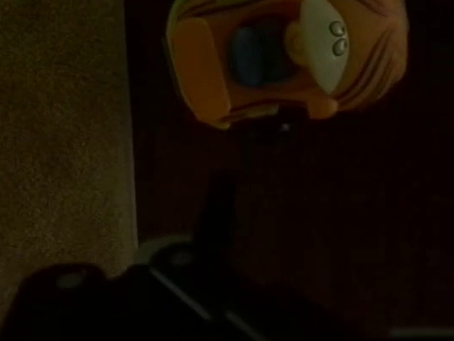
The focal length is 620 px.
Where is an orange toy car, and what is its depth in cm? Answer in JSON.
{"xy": [292, 41], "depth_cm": 28.8}
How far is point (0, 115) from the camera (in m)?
0.330
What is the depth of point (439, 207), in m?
0.376
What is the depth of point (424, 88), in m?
0.359
